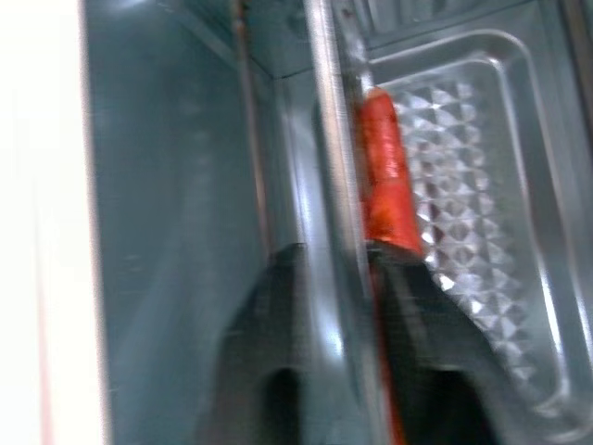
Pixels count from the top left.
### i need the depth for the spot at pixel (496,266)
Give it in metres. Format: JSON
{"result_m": 0.206}

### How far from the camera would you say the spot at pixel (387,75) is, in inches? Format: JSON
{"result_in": 9.0}

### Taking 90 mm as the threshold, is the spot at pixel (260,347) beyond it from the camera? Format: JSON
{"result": false}

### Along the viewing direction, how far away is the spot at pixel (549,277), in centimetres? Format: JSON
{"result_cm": 19.9}

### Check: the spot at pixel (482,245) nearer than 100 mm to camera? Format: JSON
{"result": false}

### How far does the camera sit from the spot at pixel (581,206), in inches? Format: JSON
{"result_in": 7.5}

